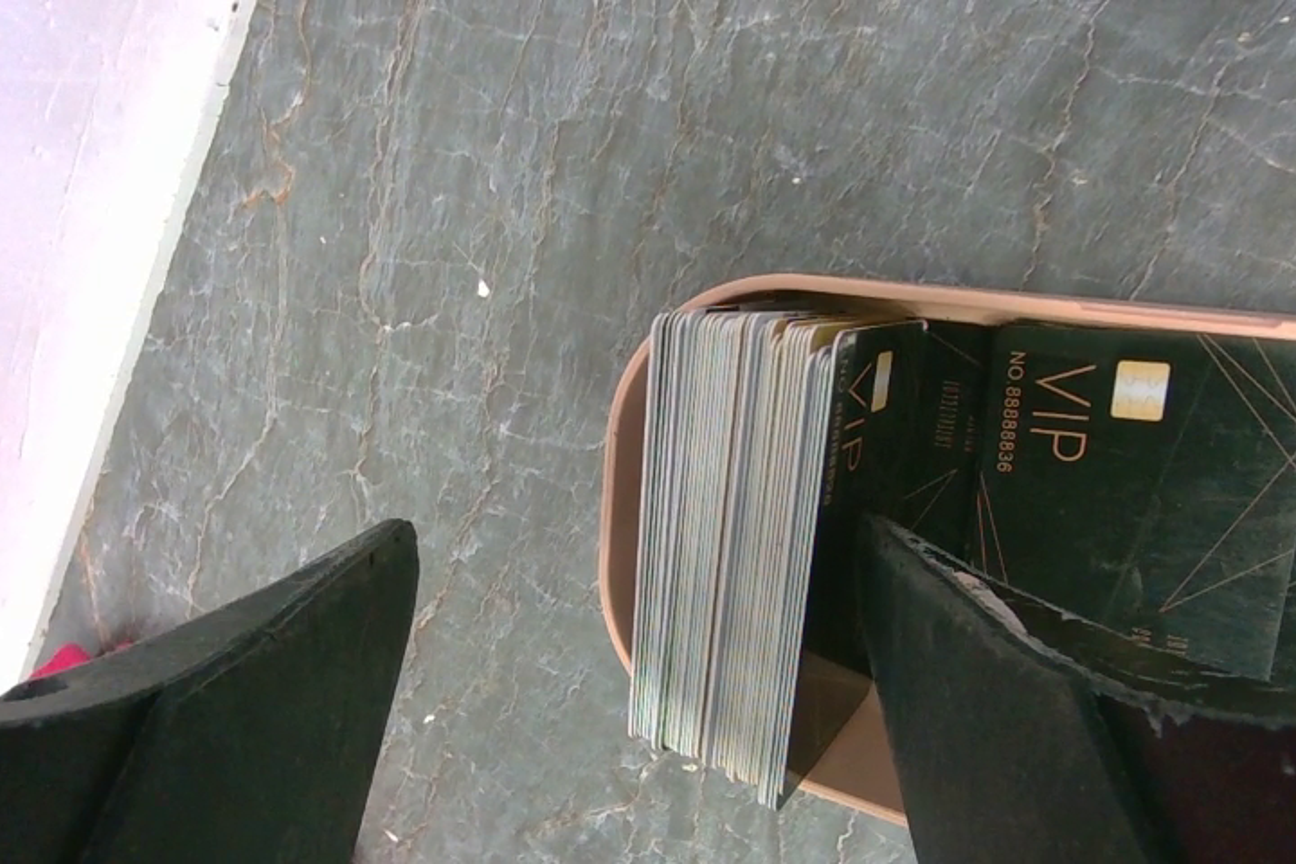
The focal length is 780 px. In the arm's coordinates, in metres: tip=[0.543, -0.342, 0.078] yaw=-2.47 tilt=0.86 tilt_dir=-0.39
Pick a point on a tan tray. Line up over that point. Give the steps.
Tan tray: at (850, 778)
Where the gripper would land: (632, 531)
Offset right in the image ≈ 0.039 m
Offset up in the image ≈ -0.051 m
Image right, in the arm's axes = (cos(yaw), sin(yaw)) = (cos(-2.47), sin(-2.47)) = (-0.783, -0.622)
Image up, in the arm's axes = (-sin(yaw), cos(yaw)) = (0.622, -0.783)
Move = offset right * image right + offset up * image up = 0.039 * (-0.783, -0.622) + (-0.051) * (0.622, -0.783) = (-0.062, 0.016) m
Target = tip + move = (0.543, -0.342) + (-0.062, 0.016) = (0.481, -0.326) m
Length of the move = sqrt((-0.062)^2 + 0.016^2) = 0.064 m
Lined up before moving (within 0.02 m)? 0.064 >= 0.02, so no
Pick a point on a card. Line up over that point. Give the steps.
Card: at (1152, 427)
Where the gripper would land: (632, 531)
Offset right in the image ≈ 0.086 m
Offset up in the image ≈ 0.020 m
Image right, in the arm's axes = (cos(yaw), sin(yaw)) = (cos(-2.47), sin(-2.47)) = (-0.783, -0.622)
Image up, in the arm's axes = (-sin(yaw), cos(yaw)) = (0.622, -0.783)
Move = offset right * image right + offset up * image up = 0.086 * (-0.783, -0.622) + 0.020 * (0.622, -0.783) = (-0.055, -0.069) m
Target = tip + move = (0.543, -0.342) + (-0.055, -0.069) = (0.488, -0.411) m
Length of the move = sqrt((-0.055)^2 + (-0.069)^2) = 0.088 m
Lined up before moving (within 0.02 m)? 0.088 >= 0.02, so no
